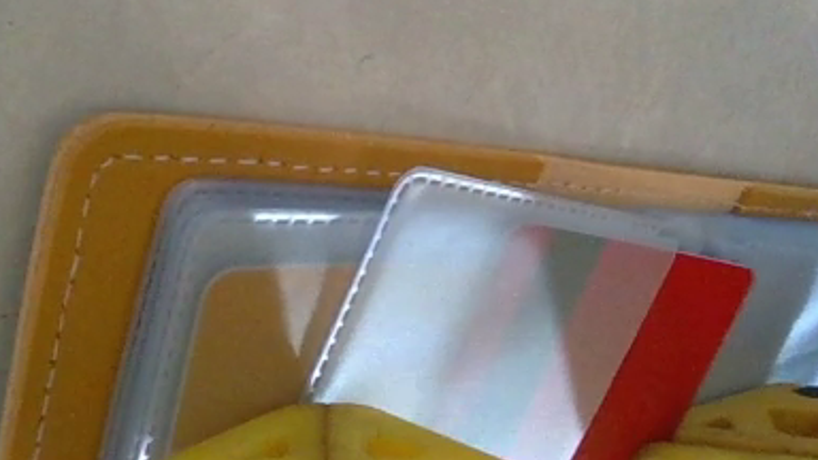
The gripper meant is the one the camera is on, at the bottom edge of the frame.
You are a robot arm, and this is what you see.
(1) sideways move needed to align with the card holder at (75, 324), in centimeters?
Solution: That's 2.4 cm to the left.
